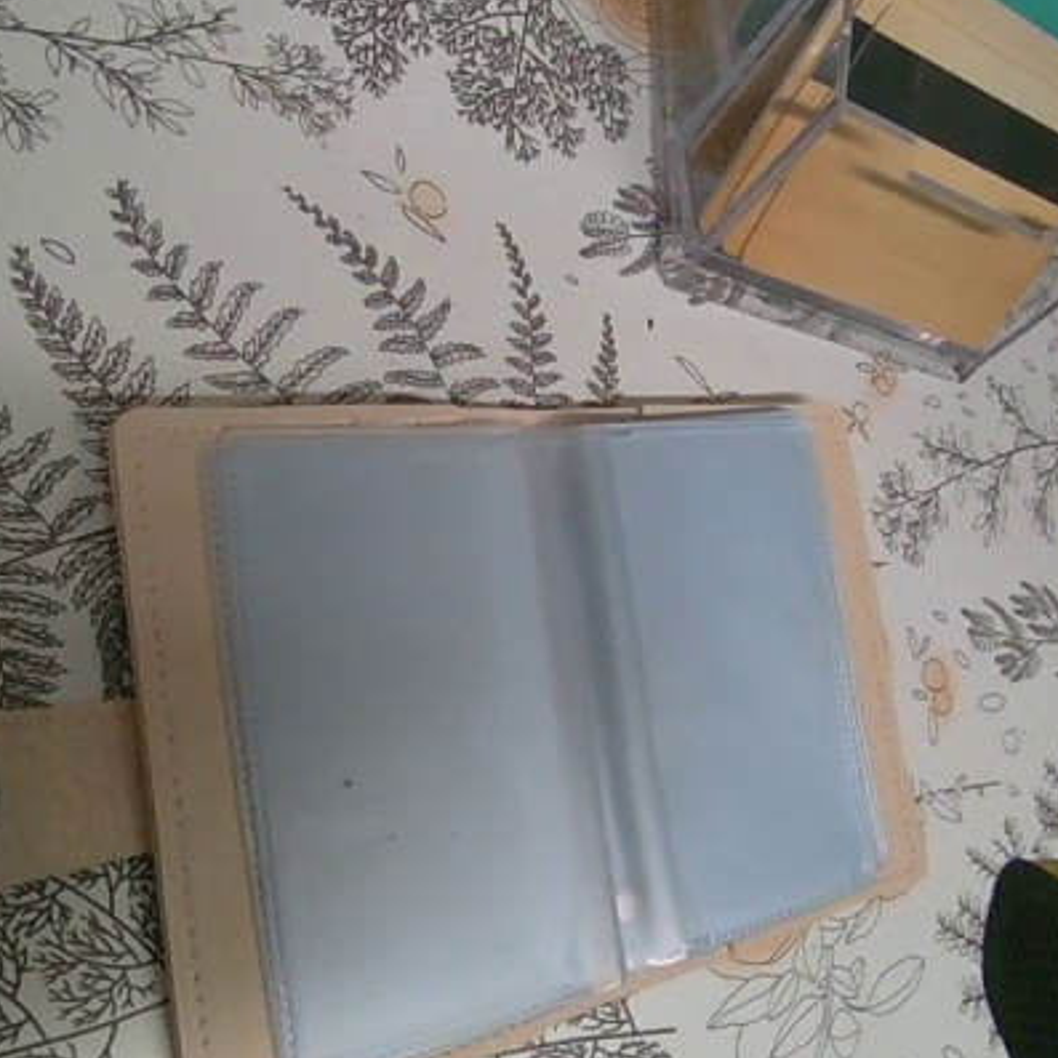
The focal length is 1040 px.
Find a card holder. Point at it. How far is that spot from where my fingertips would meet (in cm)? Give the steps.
Where the fingertips would meet: at (479, 914), depth ≈ 9.4 cm
Card holder: at (531, 747), depth ≈ 17.2 cm
Forward = object depth - fingertip depth = 17.2 - 9.4 = 7.8 cm
Right of the fingertips ≈ 1.0 cm
Down from the fingertips ≈ 0.1 cm
Straight-line distance = sqrt(forward^2 + right^2 + down^2) = sqrt(7.8^2 + 1.0^2 + 0.1^2) = 7.9 cm
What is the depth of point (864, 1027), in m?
0.21
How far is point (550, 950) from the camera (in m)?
0.17
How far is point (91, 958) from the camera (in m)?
0.14
